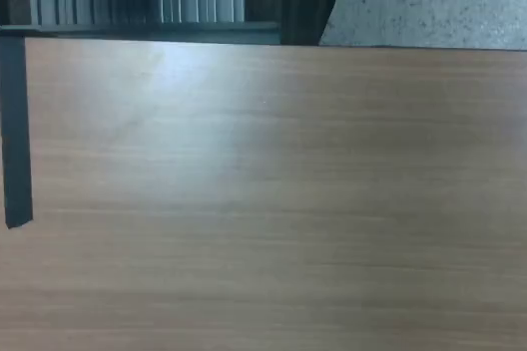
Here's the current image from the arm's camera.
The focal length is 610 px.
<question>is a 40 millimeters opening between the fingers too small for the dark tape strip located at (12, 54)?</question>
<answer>no</answer>
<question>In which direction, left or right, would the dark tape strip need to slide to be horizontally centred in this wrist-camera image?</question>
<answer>right</answer>
